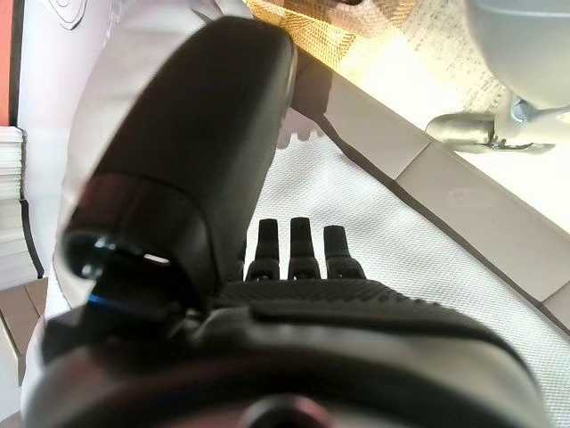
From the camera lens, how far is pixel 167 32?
0.482m

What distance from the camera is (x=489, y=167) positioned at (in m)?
0.551

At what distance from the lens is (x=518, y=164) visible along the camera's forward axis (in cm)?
52.7

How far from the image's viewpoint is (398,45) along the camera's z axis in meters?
0.621

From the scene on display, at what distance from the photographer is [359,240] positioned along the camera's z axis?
0.344 m

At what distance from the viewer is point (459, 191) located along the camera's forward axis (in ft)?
1.379
